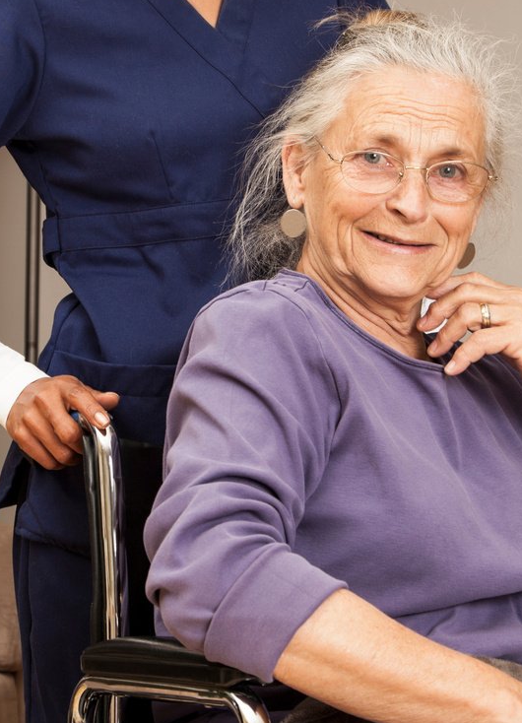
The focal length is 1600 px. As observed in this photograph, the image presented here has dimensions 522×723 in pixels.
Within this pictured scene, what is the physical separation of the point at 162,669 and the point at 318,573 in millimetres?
157

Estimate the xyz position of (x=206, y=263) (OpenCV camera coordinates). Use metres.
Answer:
(-0.06, -0.10, 1.68)

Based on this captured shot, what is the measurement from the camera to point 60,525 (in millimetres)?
1612

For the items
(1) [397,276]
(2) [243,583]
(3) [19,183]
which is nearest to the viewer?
(2) [243,583]

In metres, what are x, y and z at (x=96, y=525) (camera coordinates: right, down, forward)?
(-0.15, 0.15, 1.47)

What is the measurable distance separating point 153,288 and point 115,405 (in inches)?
6.2

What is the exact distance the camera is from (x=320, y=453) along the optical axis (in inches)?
53.1

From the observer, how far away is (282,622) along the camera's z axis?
1.19 meters

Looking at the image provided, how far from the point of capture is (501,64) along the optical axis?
1630mm

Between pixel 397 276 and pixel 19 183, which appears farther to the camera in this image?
pixel 19 183

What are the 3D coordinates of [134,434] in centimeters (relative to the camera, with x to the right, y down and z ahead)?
(-13, 8, 164)

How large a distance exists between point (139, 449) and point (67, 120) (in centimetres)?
36

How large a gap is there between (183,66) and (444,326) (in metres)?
0.43

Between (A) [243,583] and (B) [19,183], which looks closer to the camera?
(A) [243,583]

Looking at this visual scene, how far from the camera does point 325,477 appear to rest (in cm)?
137

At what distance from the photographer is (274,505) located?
1259 mm

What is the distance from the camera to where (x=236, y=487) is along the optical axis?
49.0 inches

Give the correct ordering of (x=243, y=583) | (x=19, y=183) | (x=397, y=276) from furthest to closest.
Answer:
(x=19, y=183) > (x=397, y=276) > (x=243, y=583)

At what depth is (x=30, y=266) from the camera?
466 cm

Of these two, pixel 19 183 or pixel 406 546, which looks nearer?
pixel 406 546

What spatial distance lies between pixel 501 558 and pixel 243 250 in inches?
17.1

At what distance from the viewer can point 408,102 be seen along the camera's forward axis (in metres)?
1.50

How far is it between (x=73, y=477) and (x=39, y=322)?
3.34m
